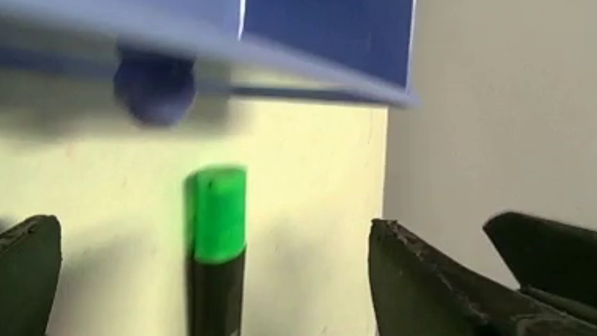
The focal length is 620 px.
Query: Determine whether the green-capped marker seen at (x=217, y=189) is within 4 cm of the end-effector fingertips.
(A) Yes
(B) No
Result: (B) No
